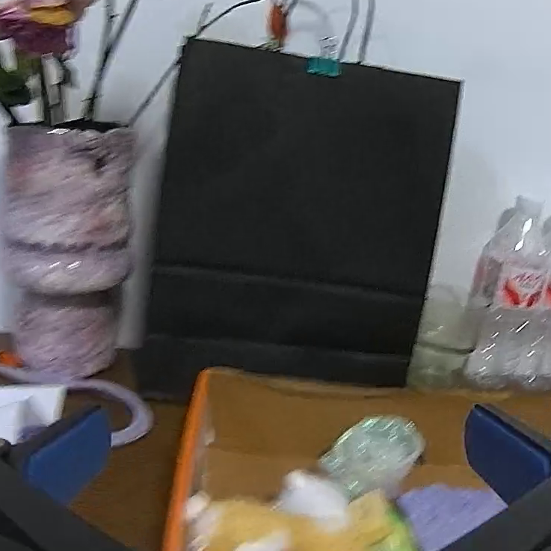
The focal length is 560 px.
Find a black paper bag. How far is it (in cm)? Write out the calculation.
Position in the image: (300, 218)
Edge pixels: (152, 213), (433, 255)
Size in the image = √((433 - 152)² + (255 - 213)²) = 284 px
Actual size ≈ 24.8 cm
Depth = focal length · actual size / size in the image = 560 · 24.8 / 284 = 48.9 cm
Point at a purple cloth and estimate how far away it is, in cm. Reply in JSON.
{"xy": [450, 513], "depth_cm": 34.3}
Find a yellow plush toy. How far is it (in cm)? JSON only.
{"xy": [252, 525], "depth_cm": 25.6}
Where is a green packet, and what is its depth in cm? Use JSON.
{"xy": [402, 546], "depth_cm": 29.5}
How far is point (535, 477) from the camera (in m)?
0.10
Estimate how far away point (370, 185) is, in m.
0.48
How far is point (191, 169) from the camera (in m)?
0.46
